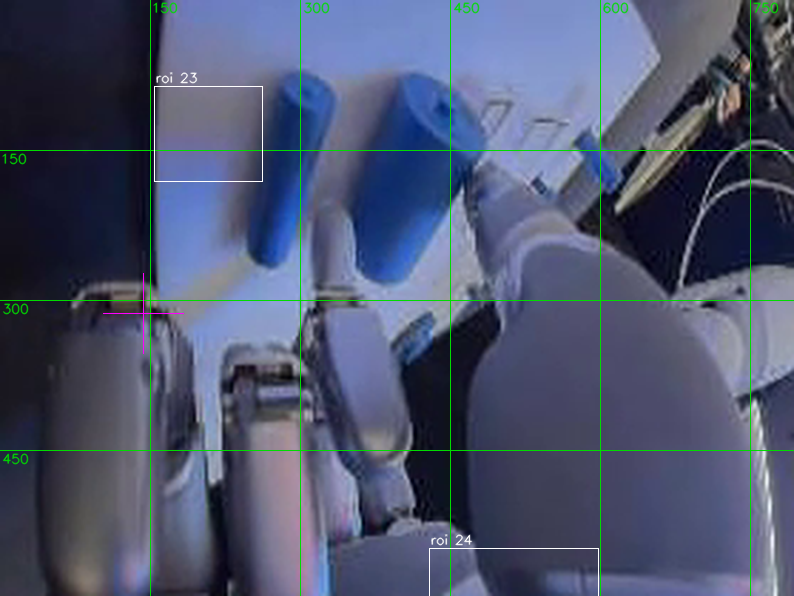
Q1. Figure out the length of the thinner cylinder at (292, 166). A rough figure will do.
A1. Roughly 2 in

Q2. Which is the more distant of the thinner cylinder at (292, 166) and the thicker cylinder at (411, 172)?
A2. The thicker cylinder

